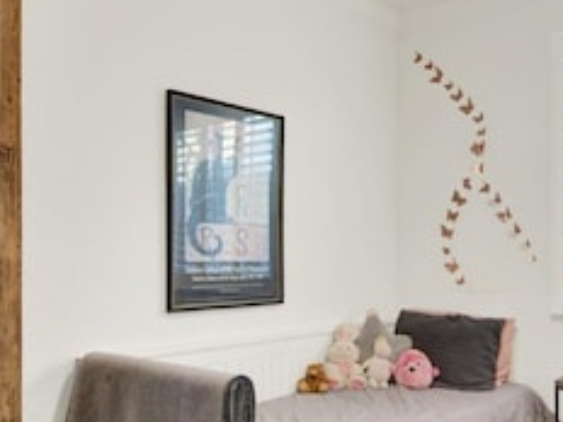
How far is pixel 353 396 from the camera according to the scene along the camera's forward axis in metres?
3.20

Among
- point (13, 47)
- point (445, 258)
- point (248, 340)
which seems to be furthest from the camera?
point (445, 258)

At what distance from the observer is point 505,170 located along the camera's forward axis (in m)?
3.60

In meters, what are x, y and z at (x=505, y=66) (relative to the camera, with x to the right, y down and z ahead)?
(1.28, -0.82, 3.65)

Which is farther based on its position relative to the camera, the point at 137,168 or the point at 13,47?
the point at 137,168

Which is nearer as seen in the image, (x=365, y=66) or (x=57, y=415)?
(x=57, y=415)

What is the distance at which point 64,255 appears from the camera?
106 inches

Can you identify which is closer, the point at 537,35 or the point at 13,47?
the point at 13,47

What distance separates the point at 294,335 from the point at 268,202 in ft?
2.32

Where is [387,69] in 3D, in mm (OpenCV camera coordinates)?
(688, -883, 4182)

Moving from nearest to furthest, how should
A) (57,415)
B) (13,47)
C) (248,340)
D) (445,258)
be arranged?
1. (13,47)
2. (57,415)
3. (248,340)
4. (445,258)

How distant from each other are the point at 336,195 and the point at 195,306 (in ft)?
3.78

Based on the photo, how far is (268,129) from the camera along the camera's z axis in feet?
11.2

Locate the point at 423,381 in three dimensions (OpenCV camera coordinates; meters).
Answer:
(0.74, 0.88, 3.29)

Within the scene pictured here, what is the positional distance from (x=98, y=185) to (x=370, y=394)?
1.58 meters

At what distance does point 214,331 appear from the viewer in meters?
3.16

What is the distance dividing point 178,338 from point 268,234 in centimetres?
70

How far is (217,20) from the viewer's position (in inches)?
128

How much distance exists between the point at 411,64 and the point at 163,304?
2209 millimetres

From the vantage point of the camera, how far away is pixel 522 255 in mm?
3489

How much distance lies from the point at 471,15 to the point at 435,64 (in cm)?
35

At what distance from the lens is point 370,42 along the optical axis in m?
4.08

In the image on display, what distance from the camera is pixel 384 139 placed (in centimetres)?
413
